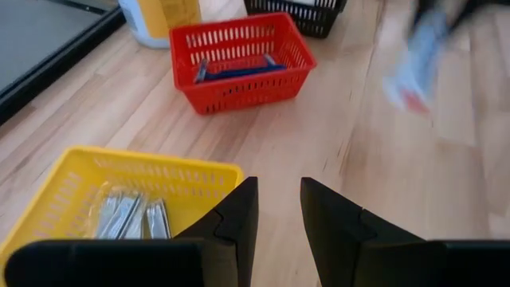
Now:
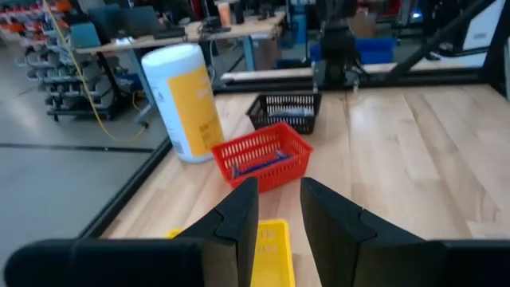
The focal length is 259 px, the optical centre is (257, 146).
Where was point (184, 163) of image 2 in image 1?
[139, 43]
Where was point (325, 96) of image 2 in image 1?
out of view
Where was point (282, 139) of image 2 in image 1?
[278, 39]
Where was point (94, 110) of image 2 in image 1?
out of view
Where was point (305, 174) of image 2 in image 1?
[297, 97]
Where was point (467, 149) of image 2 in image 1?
out of view
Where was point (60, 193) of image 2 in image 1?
[34, 49]
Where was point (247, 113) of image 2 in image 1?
out of view
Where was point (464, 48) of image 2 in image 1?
out of view
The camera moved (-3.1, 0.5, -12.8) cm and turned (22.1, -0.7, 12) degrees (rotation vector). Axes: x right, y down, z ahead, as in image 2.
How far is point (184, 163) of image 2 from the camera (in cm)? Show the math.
Match in image 1: (139, 43)
Lens distortion: small
Without the rotation = (139, 43) rotated by (-22.1, 0.7, -12) degrees = (142, 172)
Disparity in x = 142 - 184 = -42 px
Pixels from centre = 142 - 257 = -115 px
Depth = (focal length * move right - pixels from centre * move ahead) / disparity = (259 * (-3.1) - (-115) * (-12.8)) / (-42) = (-802.9 - 1472) / (-42) = -2274.9 / (-42) = 54.2 cm
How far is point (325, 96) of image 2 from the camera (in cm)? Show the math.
Match in image 1: out of view, so can't triangulate
Depth by eye: about 70.1 cm
